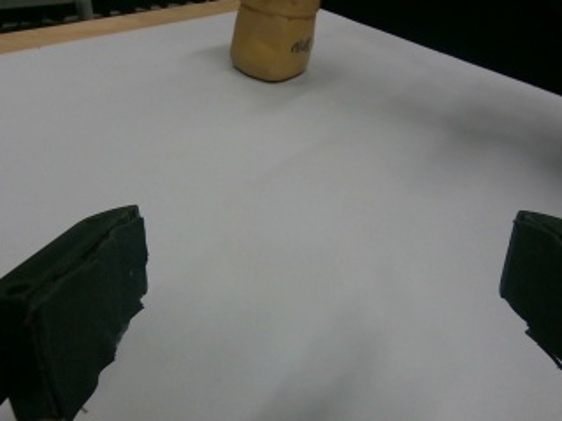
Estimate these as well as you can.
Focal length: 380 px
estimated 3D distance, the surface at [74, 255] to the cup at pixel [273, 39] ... 12 inches
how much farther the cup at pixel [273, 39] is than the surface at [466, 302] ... 5 inches
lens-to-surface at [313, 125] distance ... 12 inches
